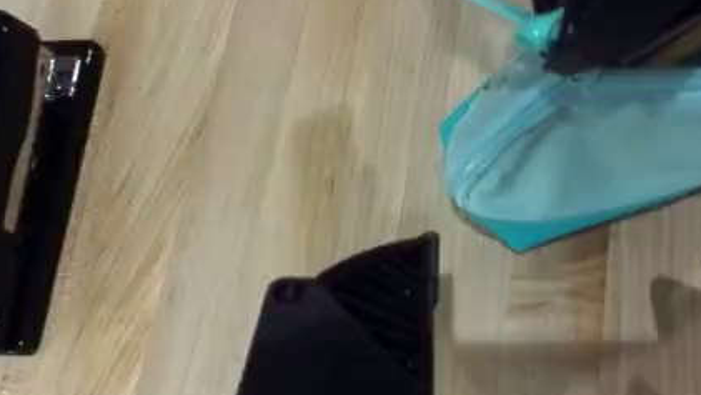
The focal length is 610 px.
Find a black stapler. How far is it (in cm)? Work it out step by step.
Position in the image: (29, 80)
Opposite edges: (8, 15), (8, 352)
Apparent size = 352 − 15 = 337 px
Physical size ≈ 17.4 cm
Distance = focal length × physical size / apparent size = 610 × 17.4 / 337 = 31.5 cm
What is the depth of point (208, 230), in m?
0.330
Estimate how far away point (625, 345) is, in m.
0.283
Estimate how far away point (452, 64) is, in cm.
33.6
